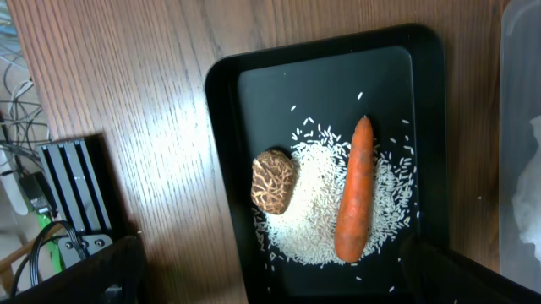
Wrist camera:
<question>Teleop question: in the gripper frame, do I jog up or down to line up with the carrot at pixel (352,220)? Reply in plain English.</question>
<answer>In the gripper's own frame, pointing straight at the carrot at pixel (352,220) requires the gripper to move down.</answer>
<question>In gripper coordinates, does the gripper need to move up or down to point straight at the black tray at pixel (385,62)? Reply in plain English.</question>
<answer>For pointing at the black tray at pixel (385,62), the required vertical shift in gripper coordinates is up.</answer>
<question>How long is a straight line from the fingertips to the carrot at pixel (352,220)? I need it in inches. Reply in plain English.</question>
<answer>From the fingertips, the distance to the carrot at pixel (352,220) comes to 6.9 in.</answer>
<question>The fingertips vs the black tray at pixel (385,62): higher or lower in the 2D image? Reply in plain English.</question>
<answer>In the 2D image, the fingertips appear lower than the black tray at pixel (385,62).</answer>
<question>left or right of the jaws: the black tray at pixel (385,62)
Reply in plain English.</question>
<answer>In the photo, the black tray at pixel (385,62) is found to the right of the gripper.</answer>
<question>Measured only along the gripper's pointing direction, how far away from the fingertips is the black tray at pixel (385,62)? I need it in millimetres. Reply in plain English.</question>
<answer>The approach depth from the fingertips to the black tray at pixel (385,62) is about 178 mm.</answer>
